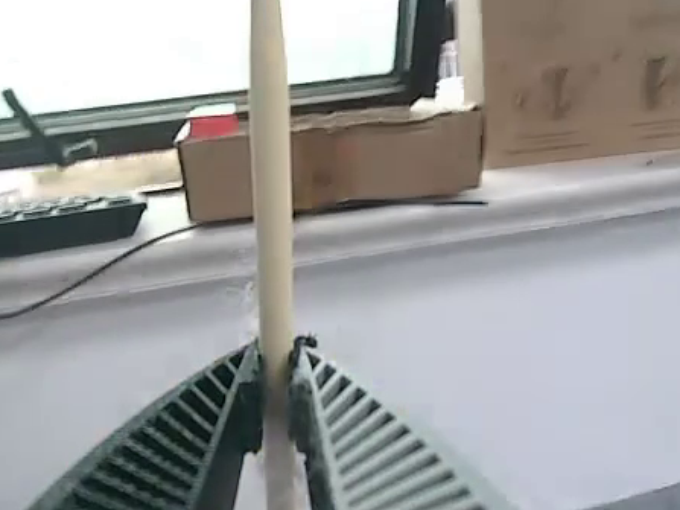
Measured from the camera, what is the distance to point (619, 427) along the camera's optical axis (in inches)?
21.46

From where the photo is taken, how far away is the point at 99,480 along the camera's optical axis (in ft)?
0.305

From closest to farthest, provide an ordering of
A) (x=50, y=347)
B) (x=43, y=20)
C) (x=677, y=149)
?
(x=50, y=347)
(x=677, y=149)
(x=43, y=20)

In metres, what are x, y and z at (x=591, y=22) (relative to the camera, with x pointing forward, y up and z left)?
(0.519, 0.170, -0.182)

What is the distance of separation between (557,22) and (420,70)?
0.729 ft

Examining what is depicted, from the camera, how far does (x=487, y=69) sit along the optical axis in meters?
0.517

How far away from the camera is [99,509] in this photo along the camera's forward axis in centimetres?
8.9

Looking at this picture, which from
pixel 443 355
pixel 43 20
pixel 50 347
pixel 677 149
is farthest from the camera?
pixel 43 20

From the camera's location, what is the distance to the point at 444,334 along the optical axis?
49.3 centimetres

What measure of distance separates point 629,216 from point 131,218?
1.155ft

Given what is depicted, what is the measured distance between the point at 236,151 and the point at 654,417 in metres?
0.386

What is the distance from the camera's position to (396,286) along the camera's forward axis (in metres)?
0.476

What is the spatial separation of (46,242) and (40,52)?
13.16 inches

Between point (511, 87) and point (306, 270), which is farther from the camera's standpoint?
point (511, 87)

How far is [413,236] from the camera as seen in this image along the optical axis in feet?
1.509

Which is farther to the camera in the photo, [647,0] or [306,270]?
[647,0]

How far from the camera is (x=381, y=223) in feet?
1.460

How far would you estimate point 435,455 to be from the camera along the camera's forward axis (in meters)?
0.101

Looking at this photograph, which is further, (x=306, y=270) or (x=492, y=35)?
(x=492, y=35)

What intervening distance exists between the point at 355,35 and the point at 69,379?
462mm

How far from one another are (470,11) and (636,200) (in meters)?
0.182

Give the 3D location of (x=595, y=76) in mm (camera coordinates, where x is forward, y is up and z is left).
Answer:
(529, 132, -189)

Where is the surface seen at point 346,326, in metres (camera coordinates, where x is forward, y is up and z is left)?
(0.471, -0.049, -0.004)
